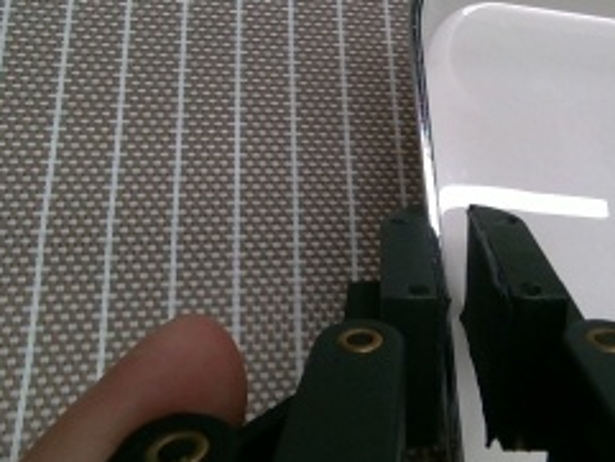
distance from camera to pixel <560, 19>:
138 mm.
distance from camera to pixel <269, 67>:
137 mm.
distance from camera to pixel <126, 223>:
123 mm.
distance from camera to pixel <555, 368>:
71 mm.
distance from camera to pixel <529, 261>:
77 mm.
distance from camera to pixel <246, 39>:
139 mm.
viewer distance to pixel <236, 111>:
133 mm.
